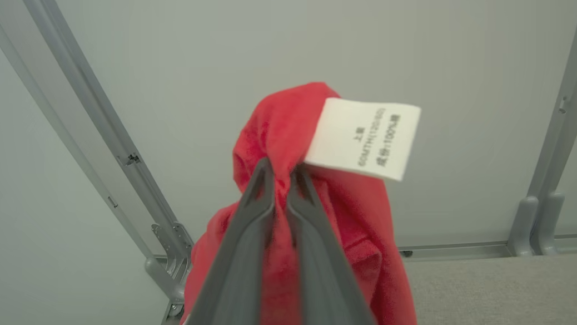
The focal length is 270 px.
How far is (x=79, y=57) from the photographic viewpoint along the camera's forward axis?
0.540m

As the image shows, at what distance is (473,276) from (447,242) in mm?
390

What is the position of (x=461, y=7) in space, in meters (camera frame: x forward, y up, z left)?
(0.461, 0.265, -0.296)

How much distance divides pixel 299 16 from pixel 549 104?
1.723 feet

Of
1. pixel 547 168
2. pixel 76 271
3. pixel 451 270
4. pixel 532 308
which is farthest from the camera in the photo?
pixel 547 168

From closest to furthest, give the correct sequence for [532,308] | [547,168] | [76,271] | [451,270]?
1. [532,308]
2. [451,270]
3. [76,271]
4. [547,168]

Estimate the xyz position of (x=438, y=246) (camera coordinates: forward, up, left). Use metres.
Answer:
(0.800, -0.240, -0.426)

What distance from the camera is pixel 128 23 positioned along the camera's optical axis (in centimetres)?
50.3

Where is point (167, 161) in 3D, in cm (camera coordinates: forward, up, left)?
(69.6, 0.3, 31.8)

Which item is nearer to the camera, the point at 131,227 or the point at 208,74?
the point at 208,74

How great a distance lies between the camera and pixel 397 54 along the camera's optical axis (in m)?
0.514

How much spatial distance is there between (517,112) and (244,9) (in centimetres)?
58.0

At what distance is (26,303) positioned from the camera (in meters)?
0.423

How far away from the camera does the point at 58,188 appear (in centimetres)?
50.7

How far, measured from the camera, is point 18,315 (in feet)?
1.338

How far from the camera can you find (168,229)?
825mm

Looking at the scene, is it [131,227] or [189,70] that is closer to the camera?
[189,70]

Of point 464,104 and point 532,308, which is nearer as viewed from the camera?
point 532,308

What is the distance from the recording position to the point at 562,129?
0.577 meters

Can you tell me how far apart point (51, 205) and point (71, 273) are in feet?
0.478

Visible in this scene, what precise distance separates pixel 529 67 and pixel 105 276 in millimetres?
981

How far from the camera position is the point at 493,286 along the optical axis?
16.05 inches

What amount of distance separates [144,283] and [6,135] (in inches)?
19.56
